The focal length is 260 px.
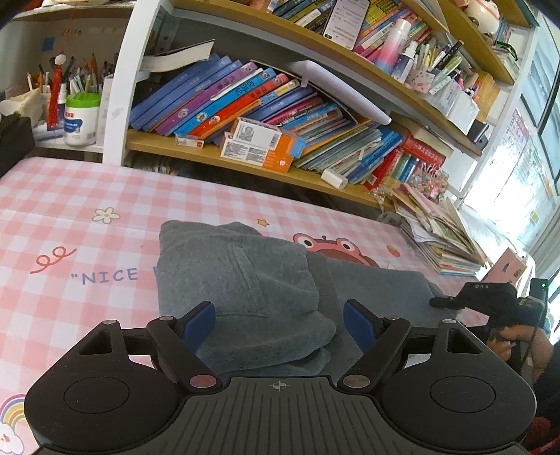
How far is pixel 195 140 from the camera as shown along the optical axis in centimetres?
45.9

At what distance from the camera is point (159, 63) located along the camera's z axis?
1.095ft

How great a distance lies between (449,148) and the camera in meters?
0.660

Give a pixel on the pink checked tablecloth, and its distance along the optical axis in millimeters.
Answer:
(70, 209), 265 millimeters

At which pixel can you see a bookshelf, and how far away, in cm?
[280,122], 50.9 cm

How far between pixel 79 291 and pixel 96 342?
0.181 m

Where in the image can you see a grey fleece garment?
[244,280]

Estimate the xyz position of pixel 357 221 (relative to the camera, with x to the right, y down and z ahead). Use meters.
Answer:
(0.176, -0.044, 0.582)

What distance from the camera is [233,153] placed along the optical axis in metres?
0.474

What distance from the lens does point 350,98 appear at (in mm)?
425

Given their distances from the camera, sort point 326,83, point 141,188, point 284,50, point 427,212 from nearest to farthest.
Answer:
point 141,188 → point 326,83 → point 284,50 → point 427,212

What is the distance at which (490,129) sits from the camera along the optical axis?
0.560 metres

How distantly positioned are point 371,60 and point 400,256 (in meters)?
0.445

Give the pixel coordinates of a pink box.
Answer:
[507,267]

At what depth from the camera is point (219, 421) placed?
4.5 cm

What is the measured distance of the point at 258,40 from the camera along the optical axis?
0.438 metres

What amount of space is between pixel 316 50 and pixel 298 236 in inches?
15.47

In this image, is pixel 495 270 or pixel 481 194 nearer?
pixel 495 270

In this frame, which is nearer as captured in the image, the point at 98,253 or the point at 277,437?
the point at 277,437

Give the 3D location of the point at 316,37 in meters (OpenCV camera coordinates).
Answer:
(0.061, -0.353, 0.350)

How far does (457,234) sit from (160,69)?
2.439 feet
